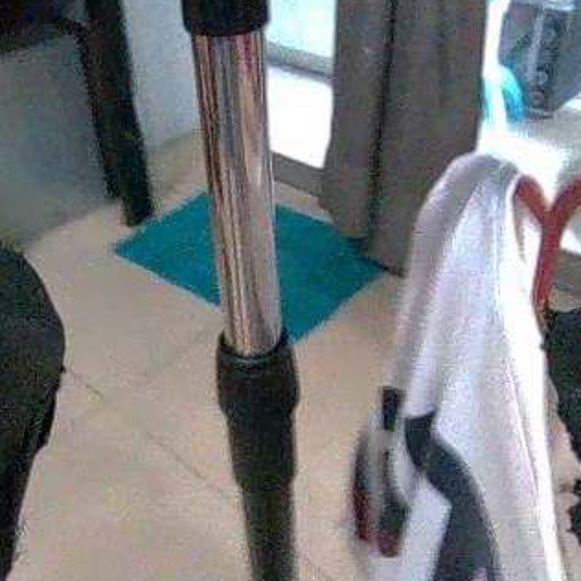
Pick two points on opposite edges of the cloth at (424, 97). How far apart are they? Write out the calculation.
Real span ≈ 24.0 cm
Endpoints: (333, 90), (481, 102)
Apparent span = √((481 − 333)² + (102 − 90)²) = 148 px
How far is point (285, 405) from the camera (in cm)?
29.9
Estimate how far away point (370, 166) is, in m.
1.24
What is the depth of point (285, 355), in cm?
29.3
